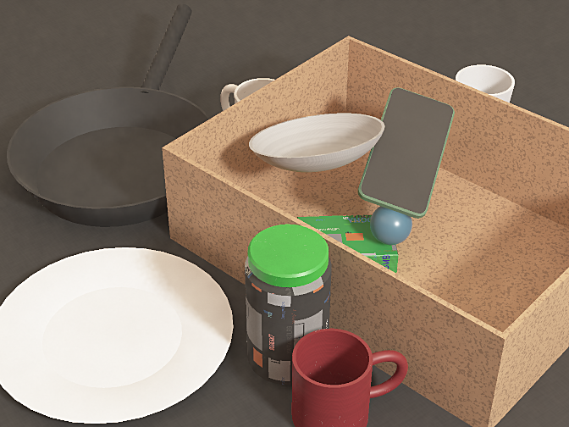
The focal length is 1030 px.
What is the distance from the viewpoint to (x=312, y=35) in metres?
1.456

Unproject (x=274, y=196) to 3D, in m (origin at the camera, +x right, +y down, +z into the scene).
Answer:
(-0.011, -0.020, 1.166)

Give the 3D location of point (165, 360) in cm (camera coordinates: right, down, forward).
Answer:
(-11.2, 13.8, 97.0)

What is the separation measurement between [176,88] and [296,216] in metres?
0.309

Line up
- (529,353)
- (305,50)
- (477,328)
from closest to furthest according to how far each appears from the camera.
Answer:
(477,328) < (529,353) < (305,50)

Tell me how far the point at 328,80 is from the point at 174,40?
0.773ft

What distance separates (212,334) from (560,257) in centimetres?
37.7

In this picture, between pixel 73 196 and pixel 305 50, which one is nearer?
pixel 73 196

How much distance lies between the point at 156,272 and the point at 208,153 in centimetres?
13.9

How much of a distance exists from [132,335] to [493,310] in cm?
35.5

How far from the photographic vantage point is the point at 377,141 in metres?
1.051

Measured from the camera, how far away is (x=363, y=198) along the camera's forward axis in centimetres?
103.4

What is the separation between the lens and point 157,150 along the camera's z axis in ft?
4.046

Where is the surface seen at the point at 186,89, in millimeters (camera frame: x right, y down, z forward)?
(-128, -162, 1346)

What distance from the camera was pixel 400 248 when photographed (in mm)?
1097

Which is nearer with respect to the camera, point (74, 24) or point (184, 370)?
point (184, 370)

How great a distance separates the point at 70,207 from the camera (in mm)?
1086

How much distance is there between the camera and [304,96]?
1186mm

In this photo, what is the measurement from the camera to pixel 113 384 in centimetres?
94.7

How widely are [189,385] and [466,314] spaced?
25.9cm

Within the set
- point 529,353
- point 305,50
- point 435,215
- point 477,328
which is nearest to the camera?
point 477,328

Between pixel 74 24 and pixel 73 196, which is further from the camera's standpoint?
pixel 74 24

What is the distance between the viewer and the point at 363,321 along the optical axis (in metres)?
0.949
